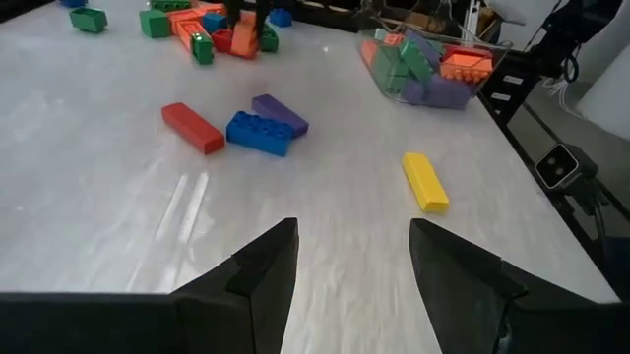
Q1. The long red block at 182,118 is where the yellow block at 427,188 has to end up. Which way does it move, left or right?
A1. left

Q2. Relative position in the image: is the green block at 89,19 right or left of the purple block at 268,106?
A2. left

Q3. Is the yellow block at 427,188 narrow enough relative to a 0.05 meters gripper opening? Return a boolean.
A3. true

